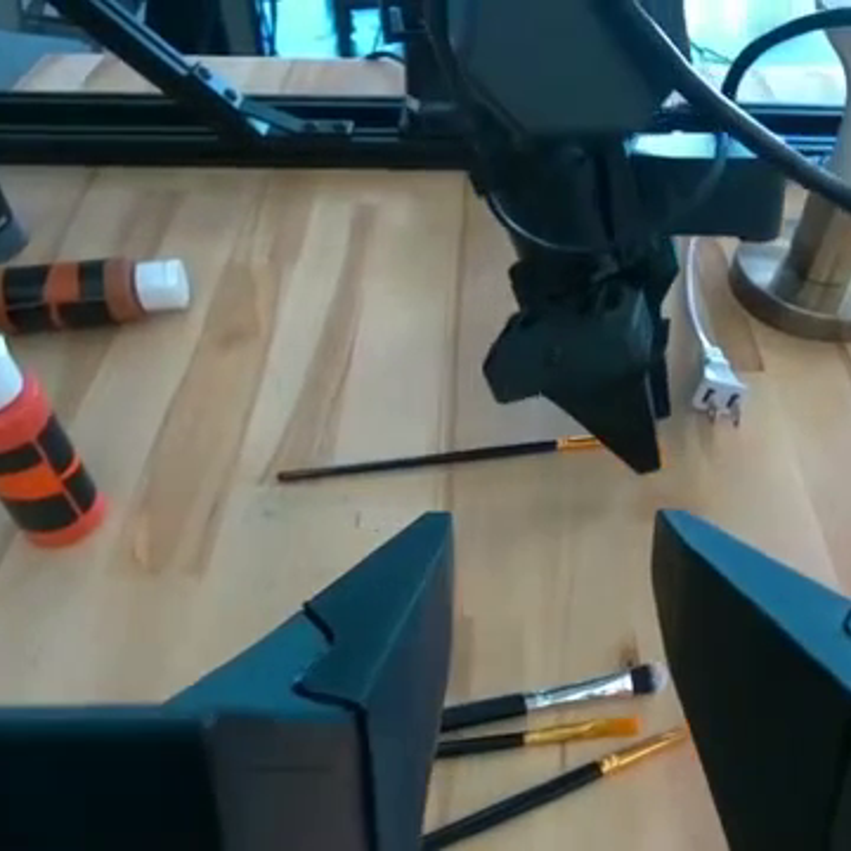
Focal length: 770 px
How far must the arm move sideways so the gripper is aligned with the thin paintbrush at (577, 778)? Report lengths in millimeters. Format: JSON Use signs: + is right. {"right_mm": 17}
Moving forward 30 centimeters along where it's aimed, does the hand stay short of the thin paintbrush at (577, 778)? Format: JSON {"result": false}
